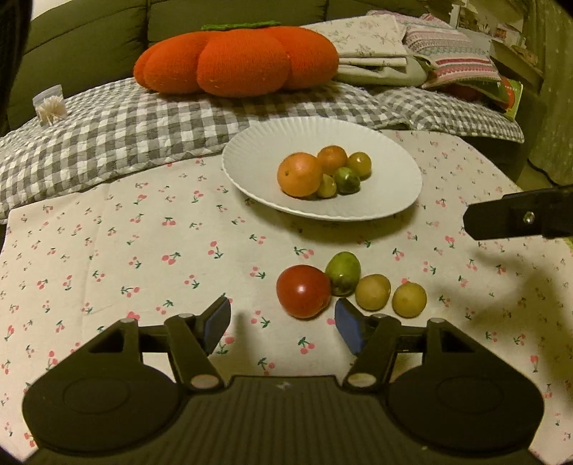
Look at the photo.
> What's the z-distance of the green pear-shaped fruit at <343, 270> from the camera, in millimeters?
About 190 mm from the camera.
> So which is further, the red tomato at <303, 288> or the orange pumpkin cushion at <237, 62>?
That would be the orange pumpkin cushion.
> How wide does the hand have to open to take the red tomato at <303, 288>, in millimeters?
My estimate is 37 mm.
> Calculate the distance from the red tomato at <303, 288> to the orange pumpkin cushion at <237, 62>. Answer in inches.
~11.5 in
